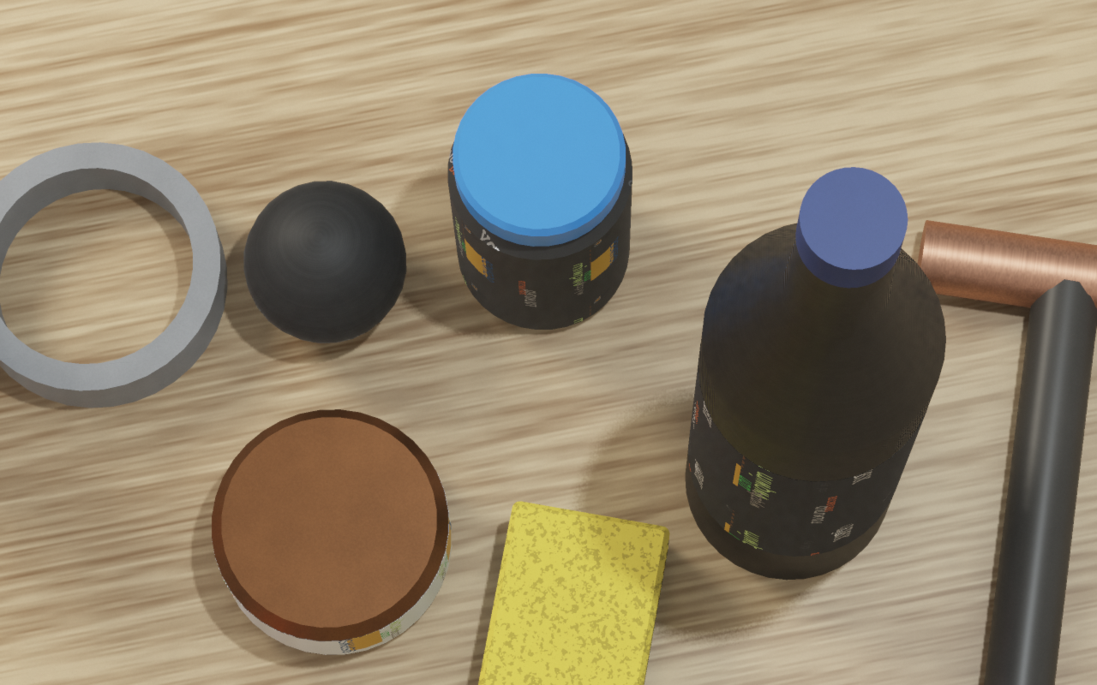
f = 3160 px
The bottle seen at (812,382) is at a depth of 37.4in.
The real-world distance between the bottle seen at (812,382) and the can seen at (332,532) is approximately 9.5in.
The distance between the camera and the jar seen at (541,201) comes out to 42.4in.
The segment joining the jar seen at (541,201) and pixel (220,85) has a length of 7.4in.
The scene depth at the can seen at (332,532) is 44.3in.
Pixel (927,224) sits 45.9in from the camera.
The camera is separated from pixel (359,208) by 44.9in.
